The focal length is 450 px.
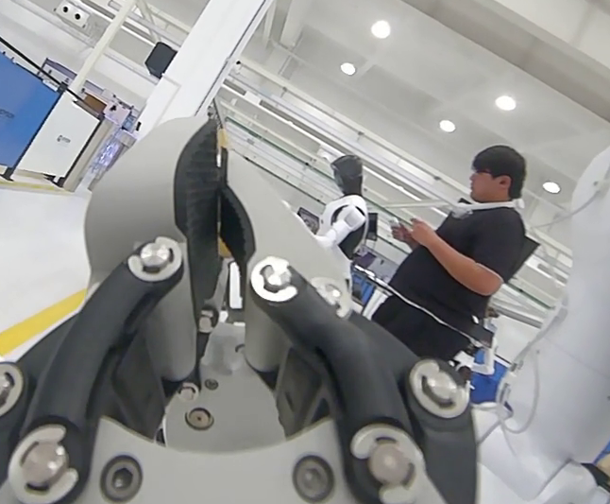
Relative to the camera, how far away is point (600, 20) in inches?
134.77

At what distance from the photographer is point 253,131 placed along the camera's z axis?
5.834 m

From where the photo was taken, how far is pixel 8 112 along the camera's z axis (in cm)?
340.2

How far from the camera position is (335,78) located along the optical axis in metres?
6.021

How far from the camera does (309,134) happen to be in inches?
234.38

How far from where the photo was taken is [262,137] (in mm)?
5808

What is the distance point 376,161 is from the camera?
606.2 cm
